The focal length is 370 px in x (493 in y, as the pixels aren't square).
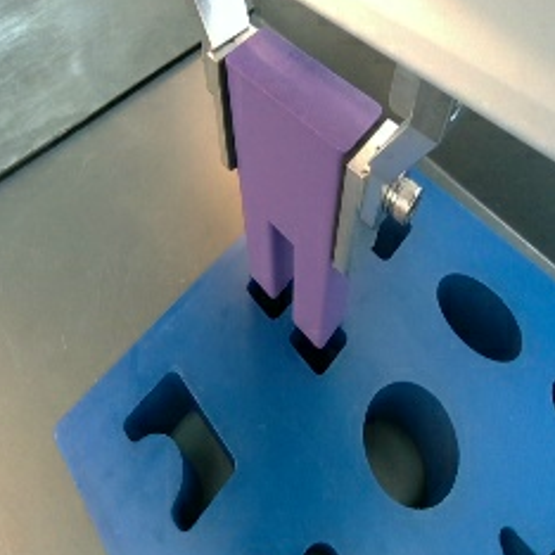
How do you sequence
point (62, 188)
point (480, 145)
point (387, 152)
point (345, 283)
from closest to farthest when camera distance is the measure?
point (387, 152), point (345, 283), point (480, 145), point (62, 188)

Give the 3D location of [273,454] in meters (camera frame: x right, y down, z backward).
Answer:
(-0.002, 0.061, -0.170)

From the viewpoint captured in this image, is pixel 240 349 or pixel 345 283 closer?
pixel 345 283

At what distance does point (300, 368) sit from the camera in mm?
186

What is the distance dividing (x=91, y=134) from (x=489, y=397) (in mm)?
343

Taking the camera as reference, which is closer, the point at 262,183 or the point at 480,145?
the point at 262,183

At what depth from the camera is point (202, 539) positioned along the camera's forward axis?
0.511ft

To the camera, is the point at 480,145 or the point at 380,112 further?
the point at 480,145

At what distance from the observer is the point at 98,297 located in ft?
0.862

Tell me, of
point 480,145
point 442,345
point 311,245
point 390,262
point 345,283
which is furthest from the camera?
point 480,145

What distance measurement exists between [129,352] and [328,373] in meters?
0.103

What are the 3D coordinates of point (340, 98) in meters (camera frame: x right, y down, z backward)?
(0.019, -0.041, -0.112)

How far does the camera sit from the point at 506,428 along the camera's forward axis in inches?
6.80

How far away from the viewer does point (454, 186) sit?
0.985 feet

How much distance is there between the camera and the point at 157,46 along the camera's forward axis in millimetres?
362

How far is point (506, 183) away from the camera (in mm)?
275

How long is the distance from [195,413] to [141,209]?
138 mm

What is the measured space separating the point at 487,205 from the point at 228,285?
0.215 m

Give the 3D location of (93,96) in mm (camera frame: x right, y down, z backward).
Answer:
(-171, -127, -338)

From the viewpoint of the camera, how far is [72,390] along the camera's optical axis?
0.773 feet

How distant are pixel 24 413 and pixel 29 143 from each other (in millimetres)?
185

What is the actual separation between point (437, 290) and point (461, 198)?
0.378 feet

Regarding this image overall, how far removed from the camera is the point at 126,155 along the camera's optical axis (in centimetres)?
32.1
